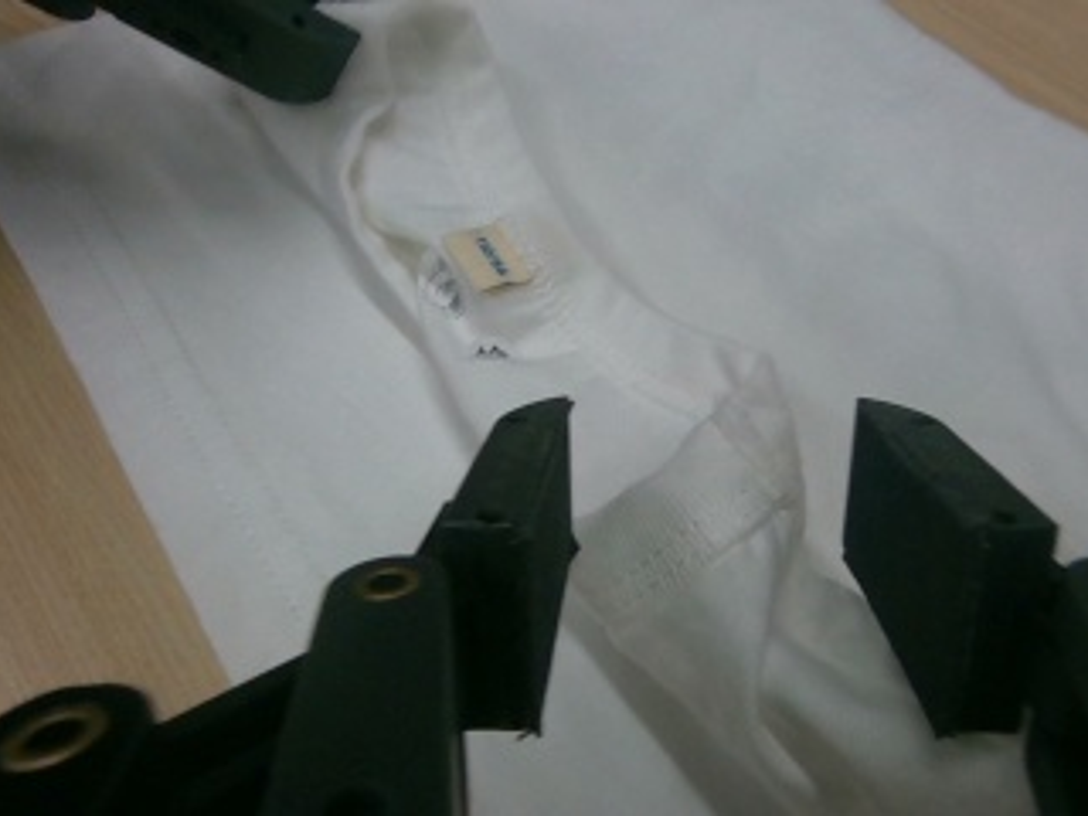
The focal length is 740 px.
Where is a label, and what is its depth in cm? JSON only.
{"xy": [481, 249], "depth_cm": 15.2}
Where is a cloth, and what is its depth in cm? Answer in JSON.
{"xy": [773, 175], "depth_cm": 18.5}
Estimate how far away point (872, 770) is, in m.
0.097
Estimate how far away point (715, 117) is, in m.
0.196
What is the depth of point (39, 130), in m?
0.183
